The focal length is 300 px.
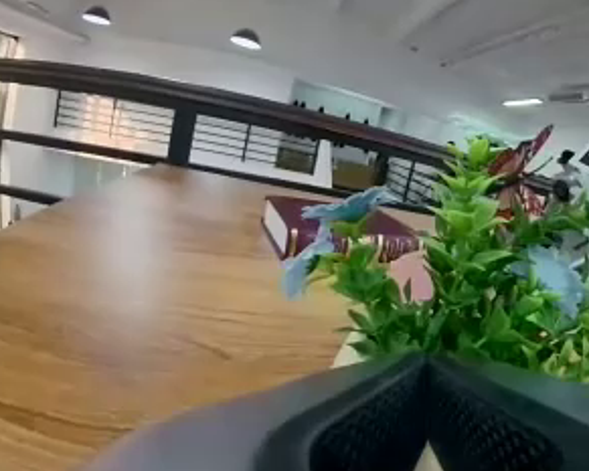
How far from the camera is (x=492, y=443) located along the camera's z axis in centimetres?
6.2

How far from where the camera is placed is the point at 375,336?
0.128 m

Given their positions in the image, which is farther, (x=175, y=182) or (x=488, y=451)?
(x=175, y=182)

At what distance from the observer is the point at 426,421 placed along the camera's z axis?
0.312 feet

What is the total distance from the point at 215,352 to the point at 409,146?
85.1 centimetres

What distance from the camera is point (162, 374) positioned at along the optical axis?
0.200 meters

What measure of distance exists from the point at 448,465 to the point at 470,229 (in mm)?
87

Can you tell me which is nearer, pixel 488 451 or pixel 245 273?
pixel 488 451

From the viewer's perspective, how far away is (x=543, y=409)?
0.052 m

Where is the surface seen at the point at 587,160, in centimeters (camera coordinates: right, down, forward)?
(19.4, -5.0, 13.8)

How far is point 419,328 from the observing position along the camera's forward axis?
11.8cm

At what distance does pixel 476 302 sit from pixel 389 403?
2.14 inches

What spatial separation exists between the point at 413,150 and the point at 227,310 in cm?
80.6

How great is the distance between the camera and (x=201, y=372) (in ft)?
0.681

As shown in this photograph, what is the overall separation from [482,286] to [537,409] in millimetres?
59

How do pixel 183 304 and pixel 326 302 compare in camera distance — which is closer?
pixel 183 304

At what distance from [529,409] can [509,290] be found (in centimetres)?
5.9

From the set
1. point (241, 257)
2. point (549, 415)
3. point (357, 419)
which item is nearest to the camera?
point (549, 415)

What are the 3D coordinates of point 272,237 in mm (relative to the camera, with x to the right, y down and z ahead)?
(-31, 3, 456)

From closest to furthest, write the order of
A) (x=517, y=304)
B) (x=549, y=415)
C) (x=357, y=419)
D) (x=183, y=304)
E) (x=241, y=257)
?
(x=549, y=415) < (x=357, y=419) < (x=517, y=304) < (x=183, y=304) < (x=241, y=257)

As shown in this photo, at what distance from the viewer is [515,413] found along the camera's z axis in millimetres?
56

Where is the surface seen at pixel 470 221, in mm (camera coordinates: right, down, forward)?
(65, -5, 102)

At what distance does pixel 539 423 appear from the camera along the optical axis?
4.9 centimetres
